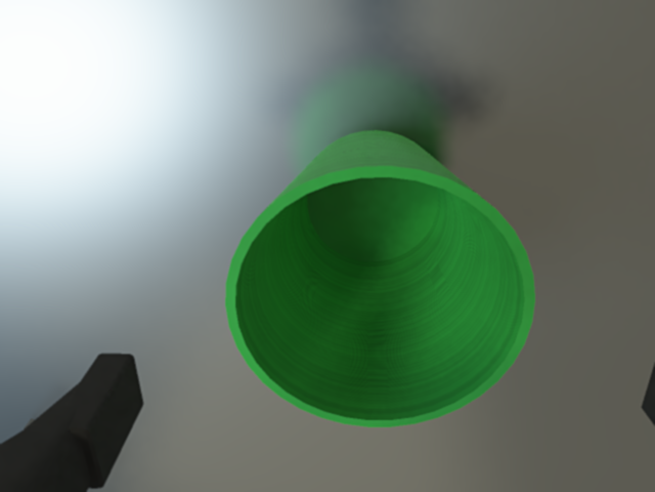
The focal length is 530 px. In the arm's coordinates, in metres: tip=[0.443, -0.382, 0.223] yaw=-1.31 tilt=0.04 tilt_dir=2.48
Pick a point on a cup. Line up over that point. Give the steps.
Cup: pixel (379, 287)
Going straight down, the gripper lands at: (376, 181)
Gap right in the picture ≈ 0.001 m
Gap up in the picture ≈ -0.042 m
Picture right, in the arm's axes = (cos(yaw), sin(yaw)) = (cos(-1.31), sin(-1.31)) = (0.258, -0.966)
Picture up, in the arm's axes = (-sin(yaw), cos(yaw)) = (0.966, 0.258)
Move = gap right × picture right + gap up × picture up = 0.001 × (0.258, -0.966) + (-0.042) × (0.966, 0.258) = (-0.040, -0.012) m
Target = tip + move = (0.443, -0.382) + (-0.040, -0.012) = (0.403, -0.394) m
Distance to move = √((-0.040)² + (-0.012)²) = 0.042 m
Lined up to begin with (within 0.02 m)? 0.042 ≥ 0.02, so no
